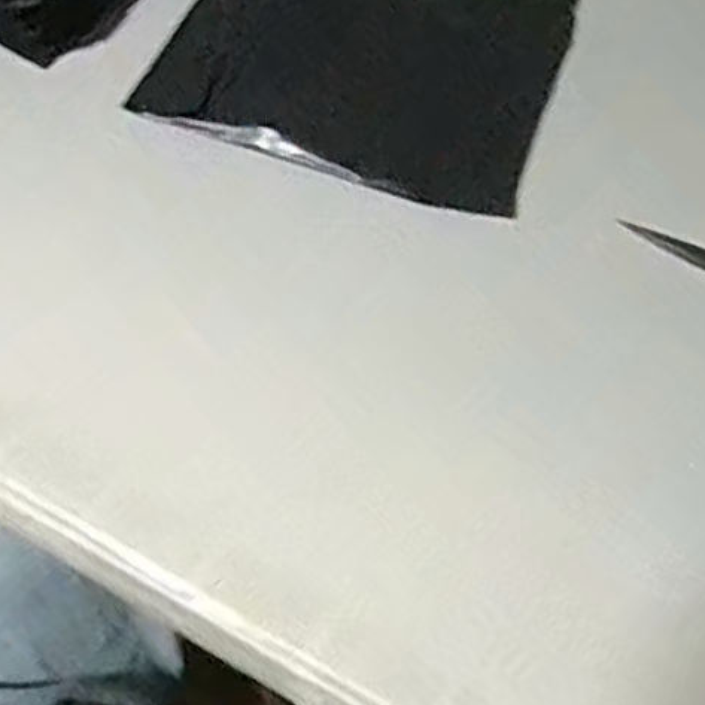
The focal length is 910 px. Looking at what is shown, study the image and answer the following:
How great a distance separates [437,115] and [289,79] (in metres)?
0.085

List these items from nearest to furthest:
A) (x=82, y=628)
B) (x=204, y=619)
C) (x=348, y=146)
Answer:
(x=204, y=619) < (x=348, y=146) < (x=82, y=628)

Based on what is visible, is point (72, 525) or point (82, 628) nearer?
point (72, 525)

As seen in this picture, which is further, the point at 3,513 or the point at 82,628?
the point at 82,628

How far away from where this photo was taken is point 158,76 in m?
0.518

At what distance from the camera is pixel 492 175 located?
0.495 m

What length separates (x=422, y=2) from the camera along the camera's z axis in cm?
54.8

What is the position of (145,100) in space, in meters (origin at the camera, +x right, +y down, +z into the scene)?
(-0.116, -0.141, 0.509)

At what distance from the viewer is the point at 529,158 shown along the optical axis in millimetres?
503

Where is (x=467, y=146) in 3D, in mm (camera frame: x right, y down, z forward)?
(62, -112, 501)

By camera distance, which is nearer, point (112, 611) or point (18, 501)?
point (18, 501)

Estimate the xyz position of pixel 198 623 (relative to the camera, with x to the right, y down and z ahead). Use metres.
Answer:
(-0.064, 0.112, 0.372)

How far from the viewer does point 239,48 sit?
520mm

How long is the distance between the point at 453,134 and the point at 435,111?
19 mm

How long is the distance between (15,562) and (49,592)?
28 millimetres

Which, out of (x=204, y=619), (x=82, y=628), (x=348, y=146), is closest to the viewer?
(x=204, y=619)

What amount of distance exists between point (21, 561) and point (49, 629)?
0.149ft

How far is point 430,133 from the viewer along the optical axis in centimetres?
50.3

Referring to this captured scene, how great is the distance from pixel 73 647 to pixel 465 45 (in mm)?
434

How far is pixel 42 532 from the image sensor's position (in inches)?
15.25

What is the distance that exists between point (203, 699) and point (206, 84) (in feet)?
1.253

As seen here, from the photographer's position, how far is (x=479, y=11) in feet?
1.821

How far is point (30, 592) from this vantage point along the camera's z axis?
0.549 metres
